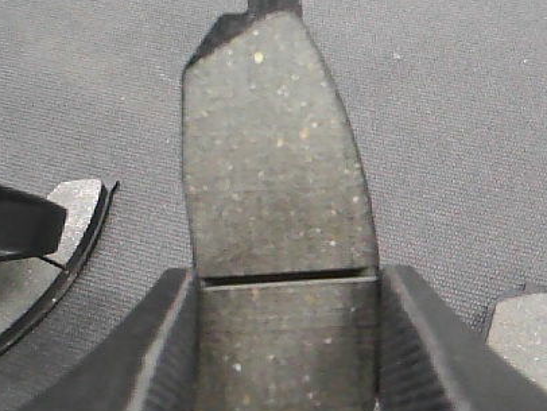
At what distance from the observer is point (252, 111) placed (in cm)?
12.1

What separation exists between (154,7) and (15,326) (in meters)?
0.216

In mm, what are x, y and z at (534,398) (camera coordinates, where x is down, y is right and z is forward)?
(22, 30, 79)

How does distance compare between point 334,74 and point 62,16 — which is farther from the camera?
point 62,16

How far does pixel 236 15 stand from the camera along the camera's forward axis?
12.8cm

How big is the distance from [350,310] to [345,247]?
0.037 feet

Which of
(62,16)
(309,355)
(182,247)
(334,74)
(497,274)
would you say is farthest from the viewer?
(62,16)

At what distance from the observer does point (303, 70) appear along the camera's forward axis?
0.397 feet

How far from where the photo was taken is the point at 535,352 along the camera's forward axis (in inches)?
11.00

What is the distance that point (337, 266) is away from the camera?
0.121 meters

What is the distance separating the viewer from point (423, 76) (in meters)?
0.374

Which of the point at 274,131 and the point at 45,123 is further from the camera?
the point at 45,123

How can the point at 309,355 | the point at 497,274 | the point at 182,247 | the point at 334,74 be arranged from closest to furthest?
the point at 309,355, the point at 497,274, the point at 182,247, the point at 334,74

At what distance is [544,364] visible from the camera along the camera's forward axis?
277 millimetres

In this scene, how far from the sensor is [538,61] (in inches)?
14.53

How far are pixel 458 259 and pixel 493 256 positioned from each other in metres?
0.016

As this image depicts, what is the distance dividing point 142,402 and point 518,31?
1.188 feet

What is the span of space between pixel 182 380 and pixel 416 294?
3.9 centimetres

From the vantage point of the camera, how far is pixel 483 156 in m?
0.343

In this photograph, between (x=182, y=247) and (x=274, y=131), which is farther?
(x=182, y=247)

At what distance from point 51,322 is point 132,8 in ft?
0.684

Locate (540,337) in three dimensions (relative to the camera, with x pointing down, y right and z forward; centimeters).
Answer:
(5.5, 11.1, 28.2)

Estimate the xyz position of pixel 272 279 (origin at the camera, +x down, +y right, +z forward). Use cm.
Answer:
(1.3, 0.0, 12.3)
